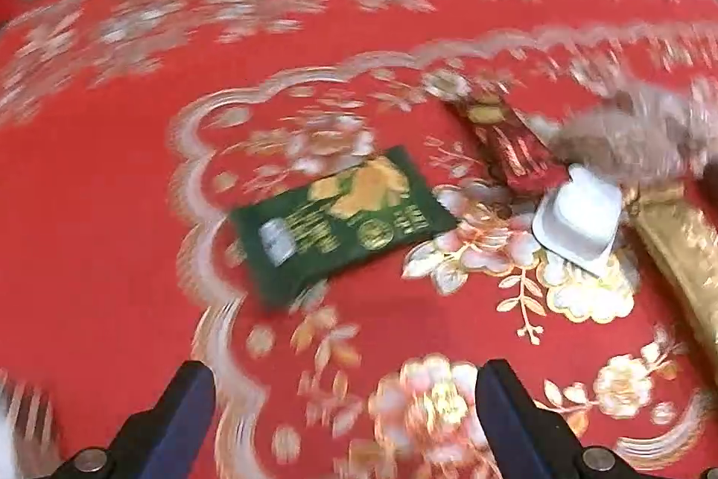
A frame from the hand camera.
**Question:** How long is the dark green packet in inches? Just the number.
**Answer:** 3.7

